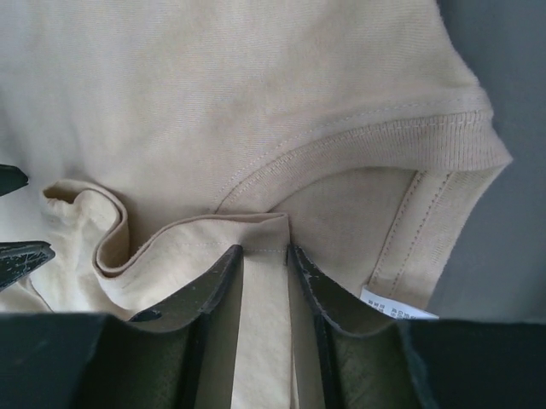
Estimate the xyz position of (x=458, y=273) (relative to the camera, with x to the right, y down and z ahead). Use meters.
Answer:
(0.071, 0.025, 0.127)

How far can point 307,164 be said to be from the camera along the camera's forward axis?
130 mm

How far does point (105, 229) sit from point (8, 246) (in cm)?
4.2

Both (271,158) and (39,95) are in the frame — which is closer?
(271,158)

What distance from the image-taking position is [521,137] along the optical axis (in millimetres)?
105

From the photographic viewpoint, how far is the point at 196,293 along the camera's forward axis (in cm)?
9.1

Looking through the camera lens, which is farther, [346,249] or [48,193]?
[48,193]

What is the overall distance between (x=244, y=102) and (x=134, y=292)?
0.372 ft

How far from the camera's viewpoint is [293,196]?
0.138m

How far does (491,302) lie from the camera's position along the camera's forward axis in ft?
0.416

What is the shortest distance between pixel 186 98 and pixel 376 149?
7.9 centimetres

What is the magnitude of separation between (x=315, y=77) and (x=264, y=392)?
170 millimetres

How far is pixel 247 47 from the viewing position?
0.402 feet

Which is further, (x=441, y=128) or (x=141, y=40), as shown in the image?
(x=141, y=40)

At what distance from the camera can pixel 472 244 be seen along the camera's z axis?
12.1 centimetres

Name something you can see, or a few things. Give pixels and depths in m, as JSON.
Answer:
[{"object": "ribbed collar", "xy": [374, 141], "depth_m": 0.117}]

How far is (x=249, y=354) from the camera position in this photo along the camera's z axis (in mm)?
184

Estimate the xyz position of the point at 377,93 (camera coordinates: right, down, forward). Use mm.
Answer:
(35, -39, 112)
